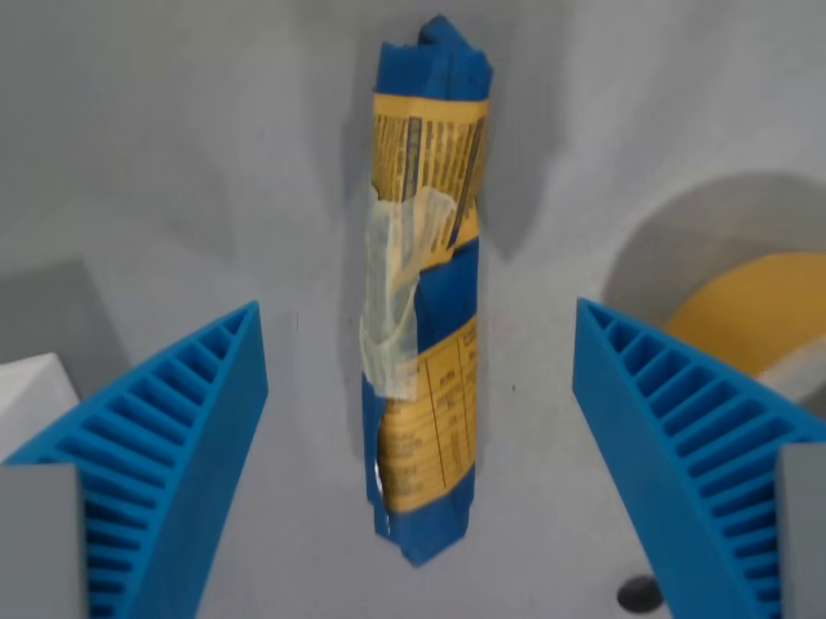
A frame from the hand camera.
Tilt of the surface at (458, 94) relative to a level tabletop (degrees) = 9
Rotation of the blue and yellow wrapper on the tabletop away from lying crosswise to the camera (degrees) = 89
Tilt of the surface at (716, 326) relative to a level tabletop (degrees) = 87
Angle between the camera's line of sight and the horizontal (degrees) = 68
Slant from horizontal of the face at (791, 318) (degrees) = 89
